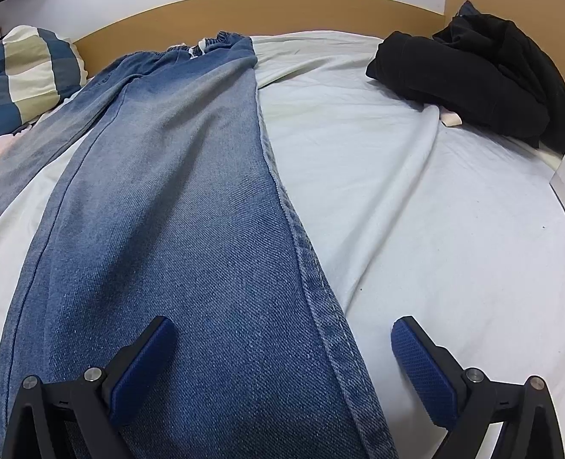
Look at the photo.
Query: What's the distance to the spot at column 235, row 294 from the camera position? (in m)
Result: ~0.112 m
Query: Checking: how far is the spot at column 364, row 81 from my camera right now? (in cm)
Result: ~37.3 cm
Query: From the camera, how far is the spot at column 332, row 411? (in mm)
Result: ~75 mm
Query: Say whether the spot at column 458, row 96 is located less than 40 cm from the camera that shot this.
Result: yes
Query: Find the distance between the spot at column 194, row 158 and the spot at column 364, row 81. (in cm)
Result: ~33.3 cm
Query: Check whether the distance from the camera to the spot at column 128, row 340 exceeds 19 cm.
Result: no
